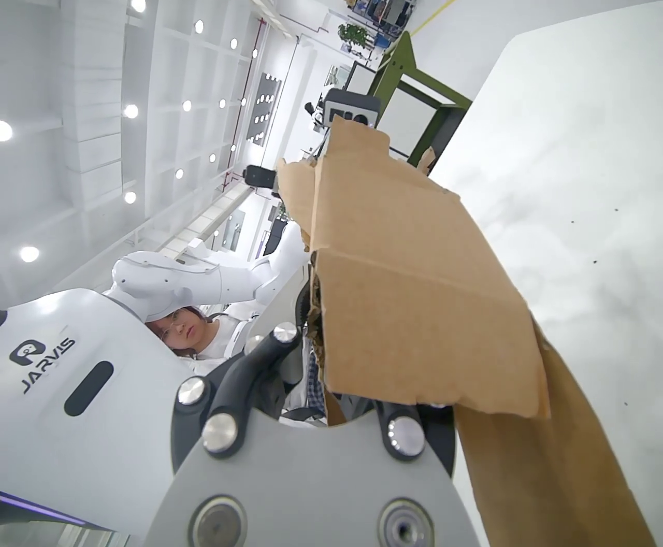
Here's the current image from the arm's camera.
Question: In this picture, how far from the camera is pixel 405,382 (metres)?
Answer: It's roughly 0.07 metres from the lens.

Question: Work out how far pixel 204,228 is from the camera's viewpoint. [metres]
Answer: It's about 5.73 metres away.

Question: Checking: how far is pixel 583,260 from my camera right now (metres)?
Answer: It's about 0.22 metres away.

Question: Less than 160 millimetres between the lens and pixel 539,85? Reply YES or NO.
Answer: NO

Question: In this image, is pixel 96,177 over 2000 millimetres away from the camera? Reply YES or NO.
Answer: YES

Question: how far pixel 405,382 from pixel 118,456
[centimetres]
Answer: Somewhere around 40 centimetres.

